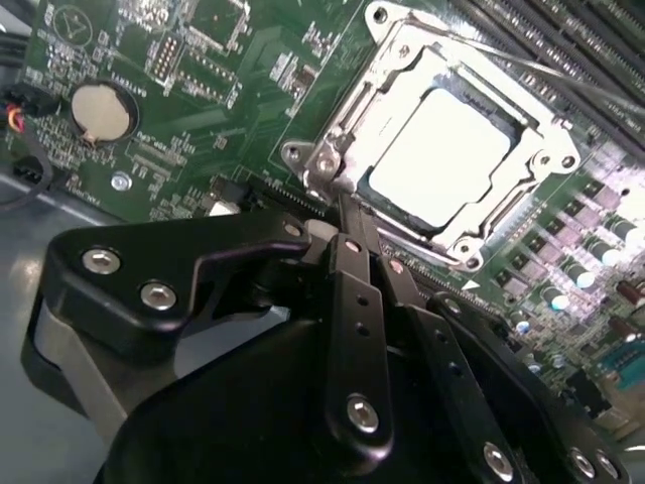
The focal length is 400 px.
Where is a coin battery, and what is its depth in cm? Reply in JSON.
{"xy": [102, 112], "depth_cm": 14.2}
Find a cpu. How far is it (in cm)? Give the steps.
Location: (438, 155)
Edges: (407, 211), (478, 112)
Size in the image = √((478 − 407)² + (211 − 112)²) = 122 px
Real size ≈ 4.5 cm
Depth = focal length × real size ÷ size in the image = 400 × 4.5 ÷ 122 = 14.8 cm
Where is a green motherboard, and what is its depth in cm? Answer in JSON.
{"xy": [203, 121], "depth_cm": 15.1}
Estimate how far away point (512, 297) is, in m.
0.194
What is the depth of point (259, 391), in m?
0.067
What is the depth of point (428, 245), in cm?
17.4
